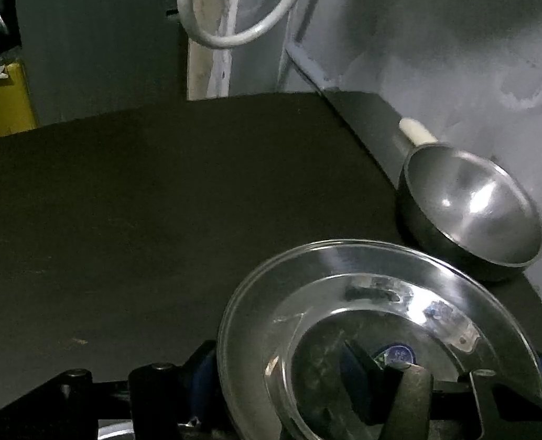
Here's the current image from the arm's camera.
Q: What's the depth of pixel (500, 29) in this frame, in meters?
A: I'd say 0.266 m.
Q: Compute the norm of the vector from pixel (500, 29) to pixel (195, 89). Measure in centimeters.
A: Around 54.4 cm.
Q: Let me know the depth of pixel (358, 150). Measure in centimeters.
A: Close to 36.2 cm.
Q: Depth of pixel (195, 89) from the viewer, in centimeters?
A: Looks like 69.0 cm.
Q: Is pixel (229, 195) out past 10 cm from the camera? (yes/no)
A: yes
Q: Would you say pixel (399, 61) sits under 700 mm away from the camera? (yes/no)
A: yes
